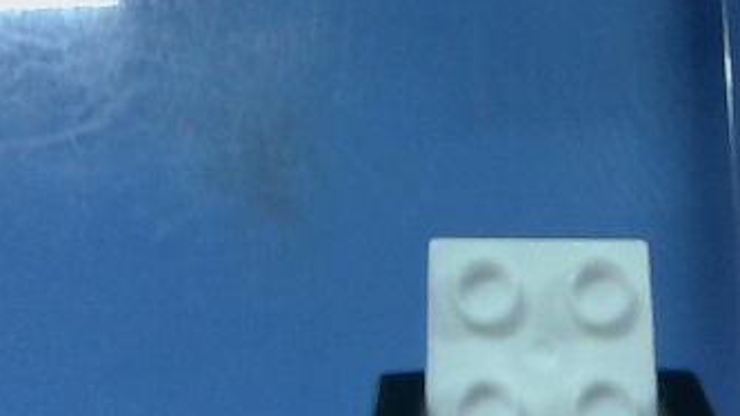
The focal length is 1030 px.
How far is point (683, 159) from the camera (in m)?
0.247
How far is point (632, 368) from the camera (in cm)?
14.1
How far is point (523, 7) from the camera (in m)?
0.257
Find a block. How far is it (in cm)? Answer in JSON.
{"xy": [541, 377], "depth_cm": 14.1}
